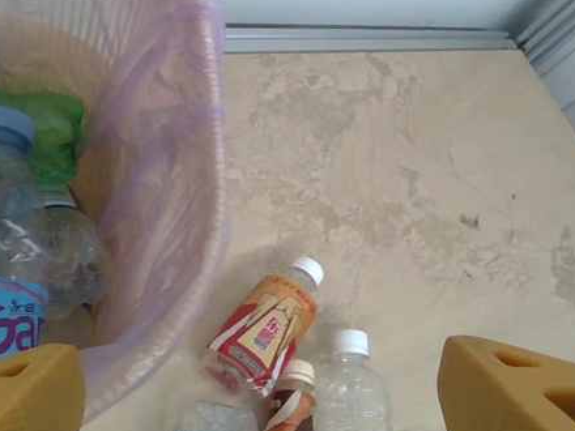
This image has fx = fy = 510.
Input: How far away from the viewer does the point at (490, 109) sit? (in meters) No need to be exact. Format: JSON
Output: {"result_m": 0.77}
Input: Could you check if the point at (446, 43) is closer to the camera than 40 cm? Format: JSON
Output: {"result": false}
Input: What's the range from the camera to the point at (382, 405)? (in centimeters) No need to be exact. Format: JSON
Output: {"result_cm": 44}
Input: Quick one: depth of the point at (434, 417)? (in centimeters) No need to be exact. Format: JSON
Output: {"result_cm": 51}
